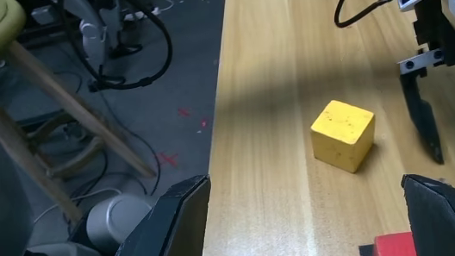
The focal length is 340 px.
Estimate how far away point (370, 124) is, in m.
0.28
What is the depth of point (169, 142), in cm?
149.2
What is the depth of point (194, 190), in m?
0.11
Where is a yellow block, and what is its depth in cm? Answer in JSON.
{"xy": [343, 130], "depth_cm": 27.0}
